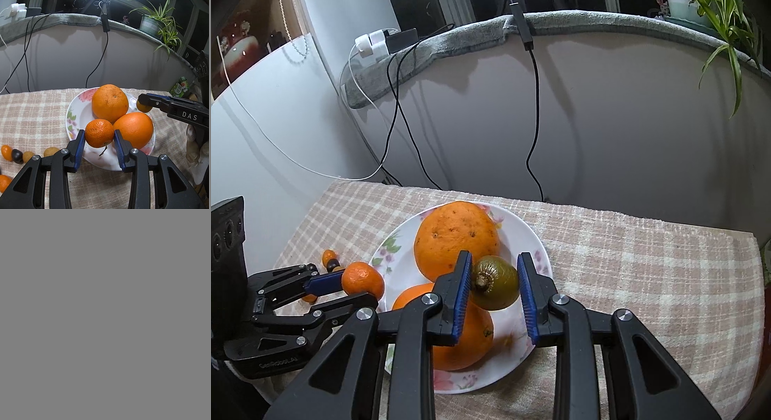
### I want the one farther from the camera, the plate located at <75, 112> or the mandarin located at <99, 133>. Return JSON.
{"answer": "plate"}

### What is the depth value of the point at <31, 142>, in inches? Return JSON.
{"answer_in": 5.1}

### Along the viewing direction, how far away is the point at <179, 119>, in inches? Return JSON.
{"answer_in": 3.7}

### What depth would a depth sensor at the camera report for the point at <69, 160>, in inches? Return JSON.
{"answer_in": 2.6}

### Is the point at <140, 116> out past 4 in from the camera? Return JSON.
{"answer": true}

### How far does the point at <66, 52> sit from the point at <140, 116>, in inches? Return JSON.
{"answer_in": 12.3}

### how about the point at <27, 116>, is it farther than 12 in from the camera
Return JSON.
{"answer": false}

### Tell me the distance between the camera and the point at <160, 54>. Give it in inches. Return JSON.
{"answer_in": 16.2}

